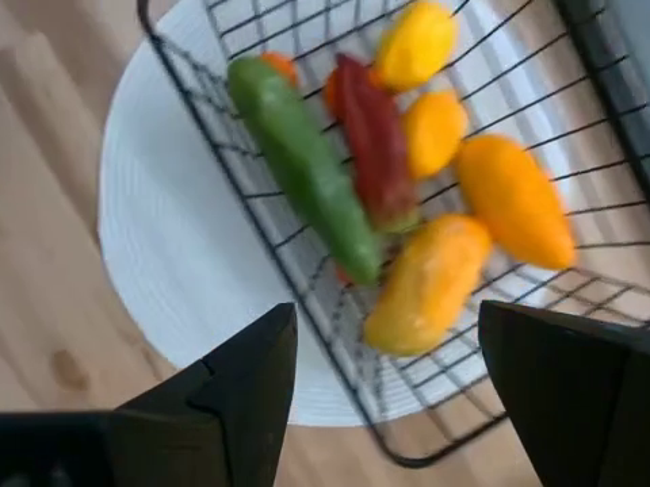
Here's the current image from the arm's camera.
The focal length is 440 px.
In the picture, is the basket seen at <540, 76> further left or further right than the dark red pepper? -> right
Determine if the green cucumber sits right or left of the basket seen at <540, 76> in the picture. -> left
Toward the basket seen at <540, 76>, does the green cucumber need to move up or down in the image? -> up
Is the green cucumber narrow enough for a 0.025 m grip? (yes/no) -> No
Quick one: the dark red pepper narrower than 0.08 m? (yes/no) -> Yes
